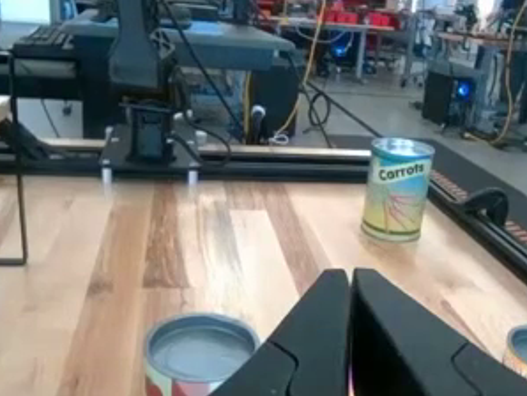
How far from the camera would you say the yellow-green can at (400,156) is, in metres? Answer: 0.598 metres
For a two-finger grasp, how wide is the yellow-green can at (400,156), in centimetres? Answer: 6.0 centimetres
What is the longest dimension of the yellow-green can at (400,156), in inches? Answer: 4.2 inches
